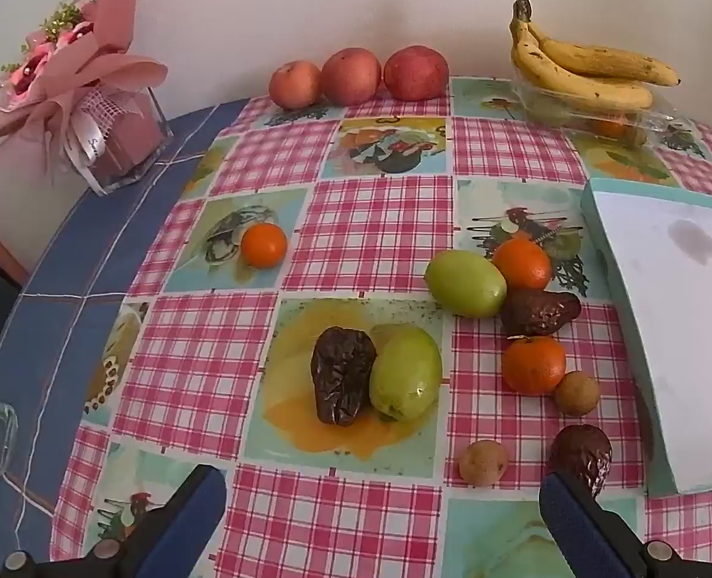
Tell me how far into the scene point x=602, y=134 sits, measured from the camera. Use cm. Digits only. 32.4
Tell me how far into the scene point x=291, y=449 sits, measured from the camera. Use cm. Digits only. 19.8
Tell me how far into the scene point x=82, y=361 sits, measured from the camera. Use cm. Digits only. 27.6
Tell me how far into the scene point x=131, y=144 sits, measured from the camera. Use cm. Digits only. 42.2
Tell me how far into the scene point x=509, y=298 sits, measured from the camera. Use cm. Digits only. 20.1
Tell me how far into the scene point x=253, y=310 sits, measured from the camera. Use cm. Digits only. 26.2
